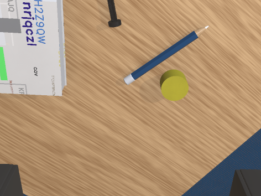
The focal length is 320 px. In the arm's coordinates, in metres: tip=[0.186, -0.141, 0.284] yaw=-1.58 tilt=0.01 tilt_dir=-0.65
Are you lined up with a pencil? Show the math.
Pencil: pixel (163, 55)
Where the gripper would land: (130, 12)
Offset right in the image ≈ 0.041 m
Offset up in the image ≈ -0.048 m
Image right, in the arm's axes = (cos(yaw), sin(yaw)) = (cos(-1.58), sin(-1.58)) = (-0.009, -1.000)
Image up, in the arm's axes = (-sin(yaw), cos(yaw)) = (1.000, -0.009)
Move = offset right * image right + offset up * image up = 0.041 * (-0.009, -1.000) + (-0.048) * (1.000, -0.009) = (-0.048, -0.041) m
Goal = tip + move = (0.186, -0.141) + (-0.048, -0.041) = (0.138, -0.182) m
Length of the move = sqrt((-0.048)^2 + (-0.041)^2) = 0.063 m
Lined up (within 0.02 m)? 0.063 >= 0.02, so no
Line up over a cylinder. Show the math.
Cylinder: pixel (173, 85)
Where the gripper would land: (130, 12)
Offset right in the image ≈ 0.055 m
Offset up in the image ≈ -0.082 m
Image right, in the arm's axes = (cos(yaw), sin(yaw)) = (cos(-1.58), sin(-1.58)) = (-0.009, -1.000)
Image up, in the arm's axes = (-sin(yaw), cos(yaw)) = (1.000, -0.009)
Move = offset right * image right + offset up * image up = 0.055 * (-0.009, -1.000) + (-0.082) * (1.000, -0.009) = (-0.082, -0.054) m
Goal = tip + move = (0.186, -0.141) + (-0.082, -0.054) = (0.104, -0.195) m
Length of the move = sqrt((-0.082)^2 + (-0.054)^2) = 0.098 m
Lined up before moving (within 0.02 m)? 0.098 >= 0.02, so no
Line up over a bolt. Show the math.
Bolt: pixel (111, 7)
Where the gripper would land: (130, 12)
Offset right in the image ≈ -0.021 m
Offset up in the image ≈ 0.007 m
Image right, in the arm's axes = (cos(yaw), sin(yaw)) = (cos(-1.58), sin(-1.58)) = (-0.009, -1.000)
Image up, in the arm's axes = (-sin(yaw), cos(yaw)) = (1.000, -0.009)
Move = offset right * image right + offset up * image up = -0.021 * (-0.009, -1.000) + 0.007 * (1.000, -0.009) = (0.007, 0.021) m
Goal = tip + move = (0.186, -0.141) + (0.007, 0.021) = (0.193, -0.120) m
Length of the move = sqrt(0.007^2 + 0.021^2) = 0.022 m
Lined up before moving (within 0.02 m)? 0.022 >= 0.02, so no
